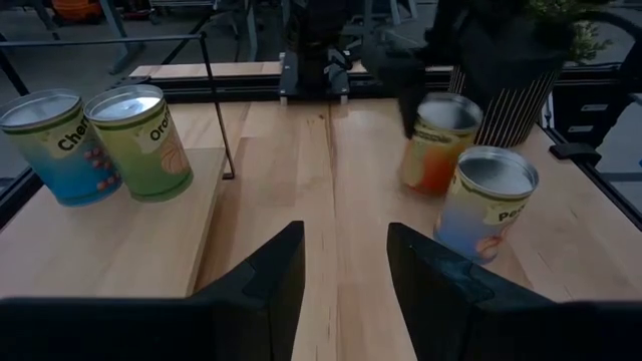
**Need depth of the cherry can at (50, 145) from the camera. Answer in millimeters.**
283 mm

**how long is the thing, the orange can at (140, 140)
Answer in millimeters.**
106 mm

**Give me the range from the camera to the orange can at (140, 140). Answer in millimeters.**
286 mm

